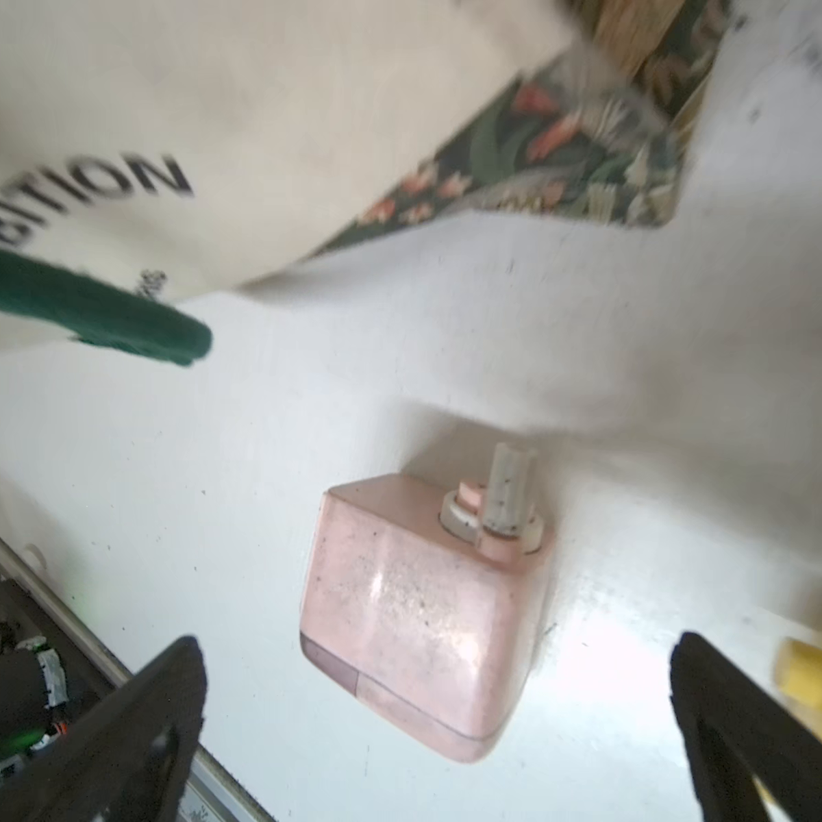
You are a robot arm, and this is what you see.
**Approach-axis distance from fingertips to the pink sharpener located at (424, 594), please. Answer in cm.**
3.8cm

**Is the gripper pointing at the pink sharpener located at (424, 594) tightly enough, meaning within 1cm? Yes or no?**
no

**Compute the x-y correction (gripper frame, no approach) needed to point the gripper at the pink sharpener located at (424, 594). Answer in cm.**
right 0.1cm and down 2.1cm

